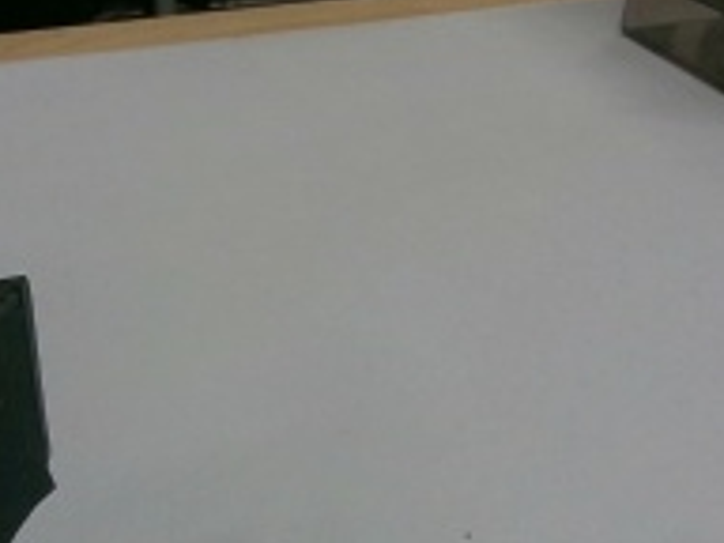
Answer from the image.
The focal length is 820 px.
- the spot at (360, 412) distance from lens: 8.6 inches
- nearest pick (the spot at (164, 62), the spot at (397, 1)): the spot at (164, 62)
- the spot at (130, 307) z-depth: 9.9 inches
- the spot at (164, 62) to the spot at (186, 518) dist: 10.5 inches
- true distance the spot at (397, 1) to the spot at (130, 307): 12.7 inches
- the spot at (477, 103) z-depth: 14.6 inches
- closer to camera (the spot at (145, 122) vs the spot at (186, 518)): the spot at (186, 518)
